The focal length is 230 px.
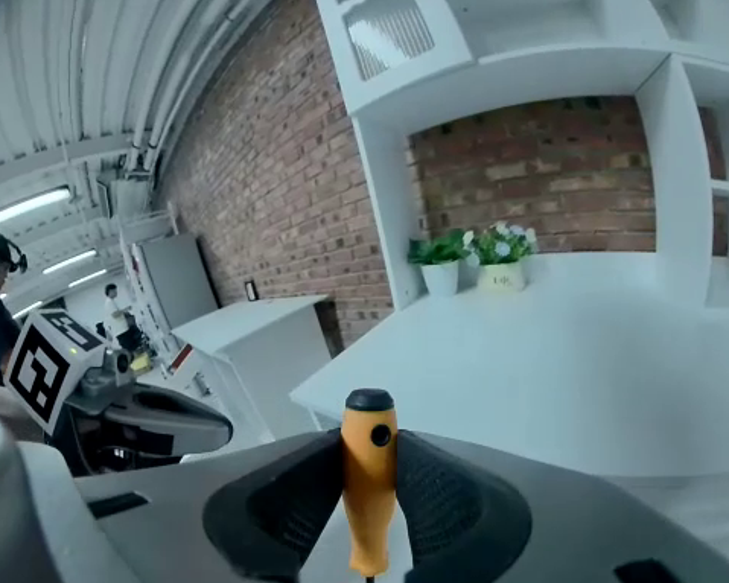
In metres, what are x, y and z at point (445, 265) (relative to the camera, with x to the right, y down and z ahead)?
(0.211, -0.071, 0.588)

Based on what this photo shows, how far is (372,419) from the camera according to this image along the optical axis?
9.4cm

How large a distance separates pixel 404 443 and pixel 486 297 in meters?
0.547

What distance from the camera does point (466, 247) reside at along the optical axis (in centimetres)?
56.0

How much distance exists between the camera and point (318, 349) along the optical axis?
110.4 cm

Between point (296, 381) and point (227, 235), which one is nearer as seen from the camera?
point (296, 381)

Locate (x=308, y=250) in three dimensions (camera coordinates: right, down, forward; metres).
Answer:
(-0.289, -0.214, 1.176)

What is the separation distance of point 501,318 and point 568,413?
267 mm

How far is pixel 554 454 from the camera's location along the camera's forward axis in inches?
5.16

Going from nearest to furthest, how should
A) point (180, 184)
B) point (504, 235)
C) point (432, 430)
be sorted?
point (432, 430) → point (504, 235) → point (180, 184)

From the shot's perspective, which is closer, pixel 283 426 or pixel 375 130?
pixel 375 130

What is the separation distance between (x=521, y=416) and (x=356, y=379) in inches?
8.91

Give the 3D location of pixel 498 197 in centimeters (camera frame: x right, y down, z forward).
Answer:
(40.7, -30.1, 63.6)

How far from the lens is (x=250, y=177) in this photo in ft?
4.161

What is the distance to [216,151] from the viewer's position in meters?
1.404

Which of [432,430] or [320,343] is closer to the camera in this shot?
[432,430]

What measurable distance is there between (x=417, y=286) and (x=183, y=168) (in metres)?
2.524

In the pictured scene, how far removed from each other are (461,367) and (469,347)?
60mm

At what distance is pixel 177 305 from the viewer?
171.0cm

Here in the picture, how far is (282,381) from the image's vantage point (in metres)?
0.924

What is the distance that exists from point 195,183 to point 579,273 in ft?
8.438

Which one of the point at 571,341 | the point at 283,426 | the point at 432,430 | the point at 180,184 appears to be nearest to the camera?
the point at 432,430

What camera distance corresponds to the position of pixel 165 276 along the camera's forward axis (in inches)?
64.94
